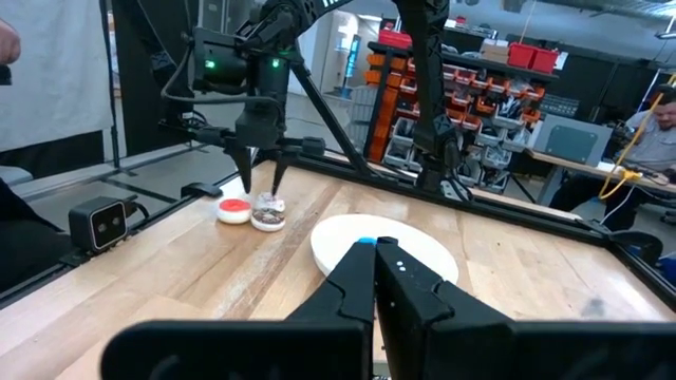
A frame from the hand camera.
Q: i need the depth for point (560, 284)
A: 50.2cm
Q: So is point (180, 133) further from the camera than 44cm, would you say?
A: Yes
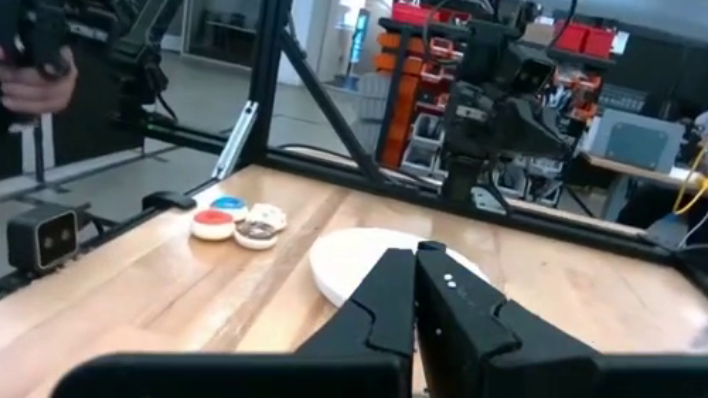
Q: i need the depth for point (620, 135)
A: 210.2cm
Q: So is point (323, 51) further from the camera than 1100cm, would you say?
A: No
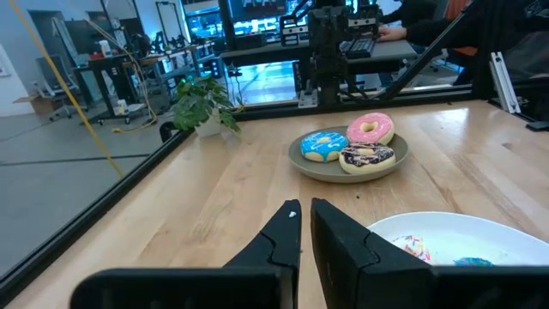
Q: i need the depth for point (31, 158)
A: 325.8cm
Q: So is point (63, 204) further from the camera than 300cm, would you say?
A: No
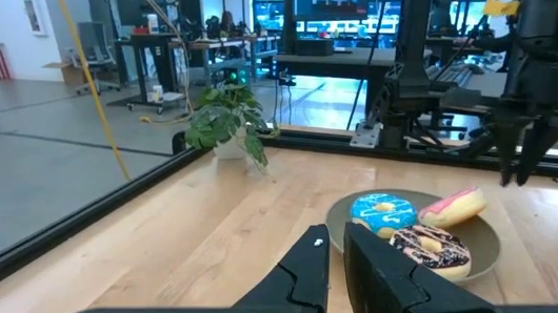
Q: i need the depth for point (75, 188)
A: 245.5cm
Q: So is point (363, 264) further from the camera than 20cm, would you say?
A: No
